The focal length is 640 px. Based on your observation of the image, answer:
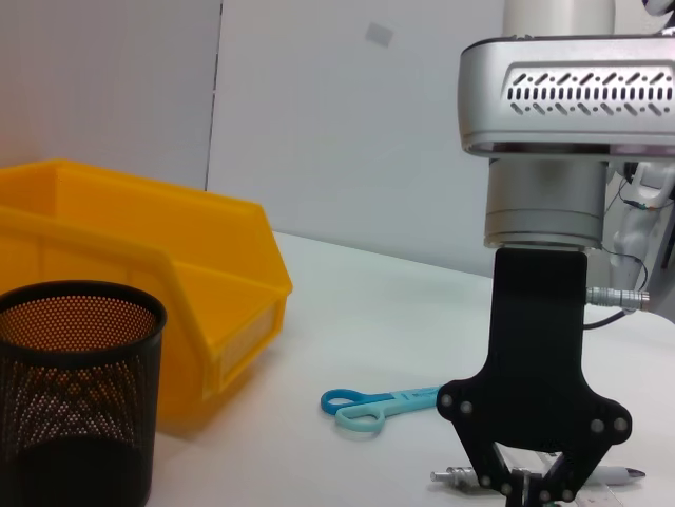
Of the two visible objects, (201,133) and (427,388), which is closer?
(427,388)

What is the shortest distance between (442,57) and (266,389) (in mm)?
470

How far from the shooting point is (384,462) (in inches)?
16.02

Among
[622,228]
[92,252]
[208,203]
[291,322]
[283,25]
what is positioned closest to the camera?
[92,252]

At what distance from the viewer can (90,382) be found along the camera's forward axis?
0.28 meters

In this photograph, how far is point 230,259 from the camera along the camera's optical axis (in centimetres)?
49.9

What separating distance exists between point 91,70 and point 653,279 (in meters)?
1.80

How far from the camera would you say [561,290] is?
29.2cm

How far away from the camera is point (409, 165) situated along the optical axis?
79.5 centimetres

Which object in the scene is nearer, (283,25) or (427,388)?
(427,388)

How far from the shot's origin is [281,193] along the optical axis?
2.735 ft

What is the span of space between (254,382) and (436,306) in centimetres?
26.4

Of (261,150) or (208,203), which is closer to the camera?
(208,203)

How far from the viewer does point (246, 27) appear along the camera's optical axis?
2.567ft

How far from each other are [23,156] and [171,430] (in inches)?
9.91

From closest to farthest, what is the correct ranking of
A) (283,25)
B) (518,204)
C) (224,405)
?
(518,204)
(224,405)
(283,25)

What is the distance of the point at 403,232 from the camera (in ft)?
2.69

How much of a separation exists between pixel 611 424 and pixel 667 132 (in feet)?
0.43

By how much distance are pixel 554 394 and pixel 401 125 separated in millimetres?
536

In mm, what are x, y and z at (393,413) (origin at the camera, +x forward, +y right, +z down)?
(458, 45, 112)

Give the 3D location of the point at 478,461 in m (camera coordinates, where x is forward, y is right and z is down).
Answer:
(0.314, 0.072, 0.100)

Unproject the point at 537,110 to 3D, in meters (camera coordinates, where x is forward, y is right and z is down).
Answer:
(0.253, 0.081, -0.057)

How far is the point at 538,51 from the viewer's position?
25.2 centimetres
